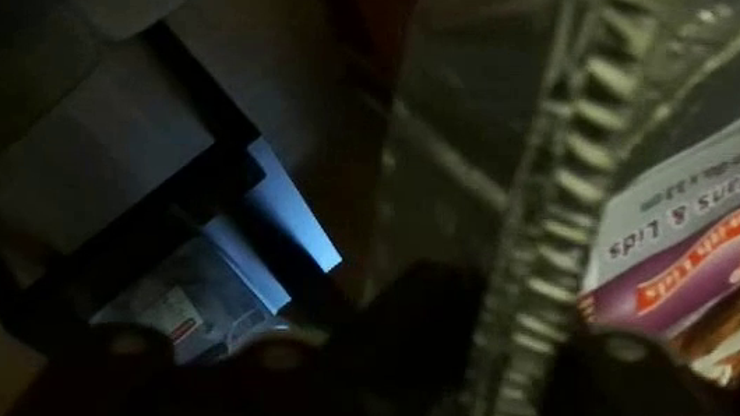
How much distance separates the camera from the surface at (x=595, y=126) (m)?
0.12 m

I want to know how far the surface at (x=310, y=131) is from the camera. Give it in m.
2.49 m

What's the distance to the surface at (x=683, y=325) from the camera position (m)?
0.25 m

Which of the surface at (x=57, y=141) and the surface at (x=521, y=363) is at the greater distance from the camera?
the surface at (x=57, y=141)

